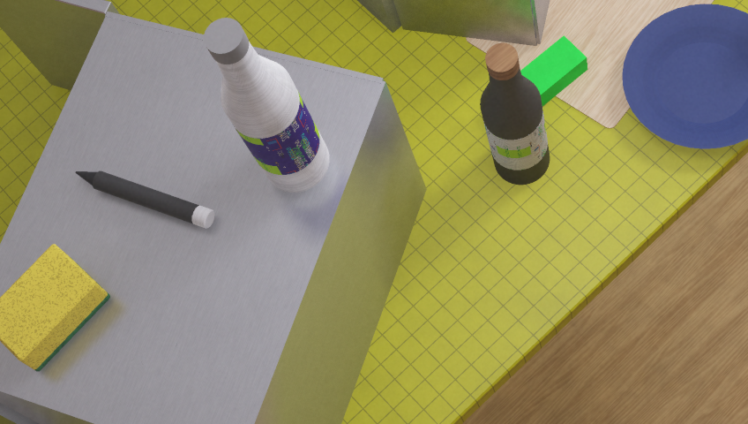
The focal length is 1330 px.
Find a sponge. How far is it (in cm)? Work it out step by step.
Position in the image: (48, 307)
Opposite edges: (7, 347), (82, 269)
Size in the image = sqrt((82 - 7)^2 + (347 - 269)^2) = 108 px
True size: about 9.1 cm
Depth = focal length * true size / size in the image = 1330 * 9.1 / 108 = 112.1 cm
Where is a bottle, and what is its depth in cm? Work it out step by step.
Position in the image: (513, 118)
Opposite edges: (483, 119), (541, 108)
Size in the image = sqrt((541 - 483)^2 + (119 - 108)^2) = 59 px
True size: about 5.7 cm
Depth = focal length * true size / size in the image = 1330 * 5.7 / 59 = 128.5 cm
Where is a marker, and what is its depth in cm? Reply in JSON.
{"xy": [149, 198], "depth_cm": 118.5}
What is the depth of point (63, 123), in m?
1.25
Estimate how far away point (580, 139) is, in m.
1.43
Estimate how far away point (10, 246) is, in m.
1.21
